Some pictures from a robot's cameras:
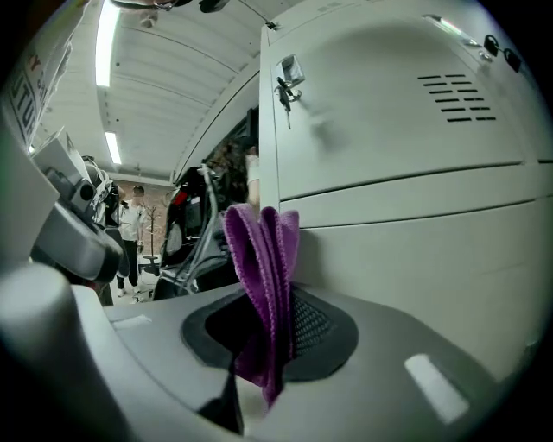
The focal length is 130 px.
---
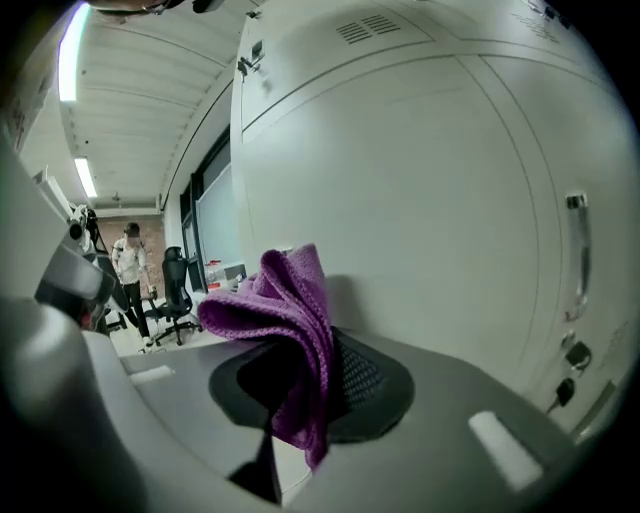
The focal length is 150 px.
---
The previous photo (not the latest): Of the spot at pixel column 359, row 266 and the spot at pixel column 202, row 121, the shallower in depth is the spot at pixel column 359, row 266.
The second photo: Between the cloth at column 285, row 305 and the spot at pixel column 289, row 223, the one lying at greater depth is the spot at pixel column 289, row 223.
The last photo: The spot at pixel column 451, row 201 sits 0.08 m from the camera.
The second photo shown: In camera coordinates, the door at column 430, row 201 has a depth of 0.09 m.
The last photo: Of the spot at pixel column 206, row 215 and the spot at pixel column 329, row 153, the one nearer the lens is the spot at pixel column 329, row 153.
